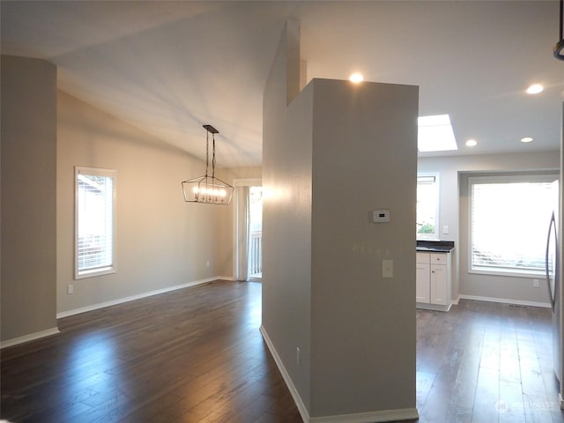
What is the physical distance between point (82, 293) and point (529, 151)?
6.93m

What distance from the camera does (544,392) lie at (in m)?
2.84

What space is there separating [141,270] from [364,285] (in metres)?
4.71

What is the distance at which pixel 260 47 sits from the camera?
341 centimetres

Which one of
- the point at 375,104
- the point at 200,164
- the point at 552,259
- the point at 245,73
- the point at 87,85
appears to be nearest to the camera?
the point at 375,104

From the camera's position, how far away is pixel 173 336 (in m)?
4.17

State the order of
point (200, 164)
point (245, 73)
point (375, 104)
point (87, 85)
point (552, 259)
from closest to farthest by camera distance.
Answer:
point (375, 104) < point (552, 259) < point (245, 73) < point (87, 85) < point (200, 164)

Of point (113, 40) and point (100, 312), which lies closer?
point (113, 40)

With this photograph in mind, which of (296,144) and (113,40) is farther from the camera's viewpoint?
(113,40)

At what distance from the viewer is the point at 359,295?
246 cm

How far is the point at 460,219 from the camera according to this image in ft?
20.2

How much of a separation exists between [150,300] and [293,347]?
12.6 ft

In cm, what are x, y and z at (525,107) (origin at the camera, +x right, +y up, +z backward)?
(272, 117, -396)

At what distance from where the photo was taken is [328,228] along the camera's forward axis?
7.92 ft

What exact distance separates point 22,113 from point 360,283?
405 cm

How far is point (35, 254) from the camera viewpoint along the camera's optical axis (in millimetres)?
4059

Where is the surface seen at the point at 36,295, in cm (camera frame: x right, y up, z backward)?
(-281, -96, -407)

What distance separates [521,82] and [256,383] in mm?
3770

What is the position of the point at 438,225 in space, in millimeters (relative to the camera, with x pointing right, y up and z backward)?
(2581, -225, -5859)

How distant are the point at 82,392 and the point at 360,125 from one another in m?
2.98

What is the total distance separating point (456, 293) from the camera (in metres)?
5.88

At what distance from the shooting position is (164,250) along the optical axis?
21.5 feet

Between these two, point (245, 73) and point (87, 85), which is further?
point (87, 85)
